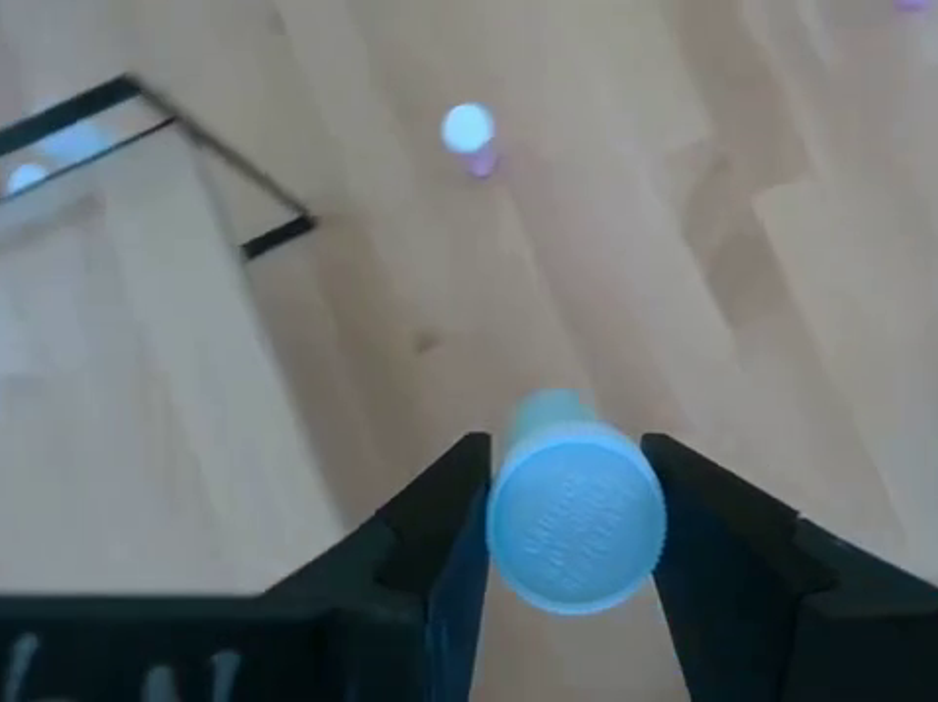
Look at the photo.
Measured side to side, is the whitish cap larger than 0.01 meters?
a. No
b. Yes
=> b
